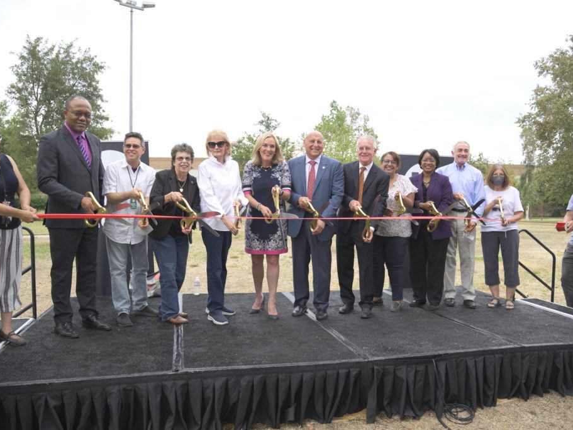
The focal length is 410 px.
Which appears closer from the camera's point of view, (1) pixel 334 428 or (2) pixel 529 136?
(1) pixel 334 428

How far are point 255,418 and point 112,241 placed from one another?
2100 millimetres

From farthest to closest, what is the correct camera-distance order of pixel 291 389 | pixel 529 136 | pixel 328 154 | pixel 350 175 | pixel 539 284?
pixel 529 136
pixel 328 154
pixel 539 284
pixel 350 175
pixel 291 389

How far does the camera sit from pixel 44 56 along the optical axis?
25.9 meters

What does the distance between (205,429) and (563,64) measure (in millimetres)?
29573

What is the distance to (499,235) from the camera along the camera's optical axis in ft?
15.7

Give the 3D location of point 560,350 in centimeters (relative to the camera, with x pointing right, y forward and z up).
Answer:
(236, 354, -117)

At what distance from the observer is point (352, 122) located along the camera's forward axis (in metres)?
28.8

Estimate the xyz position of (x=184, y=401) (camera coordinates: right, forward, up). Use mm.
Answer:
(-703, 2870, -1286)

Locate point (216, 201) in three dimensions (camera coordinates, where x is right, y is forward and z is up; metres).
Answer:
(-0.65, 3.87, 0.12)

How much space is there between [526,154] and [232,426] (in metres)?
42.2

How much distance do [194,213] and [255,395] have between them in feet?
5.12

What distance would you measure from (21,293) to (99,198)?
16.7 feet

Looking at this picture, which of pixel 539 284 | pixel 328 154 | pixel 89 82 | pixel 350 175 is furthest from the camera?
pixel 89 82

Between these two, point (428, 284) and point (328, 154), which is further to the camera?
point (328, 154)

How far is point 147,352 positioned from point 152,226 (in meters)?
1.16

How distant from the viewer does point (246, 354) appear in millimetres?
3149

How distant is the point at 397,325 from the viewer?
4.03 meters

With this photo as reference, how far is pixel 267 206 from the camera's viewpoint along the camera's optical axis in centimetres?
411

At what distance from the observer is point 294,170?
168 inches

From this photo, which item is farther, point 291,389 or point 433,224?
point 433,224

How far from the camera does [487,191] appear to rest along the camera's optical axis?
4.91m

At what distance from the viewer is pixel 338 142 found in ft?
63.0
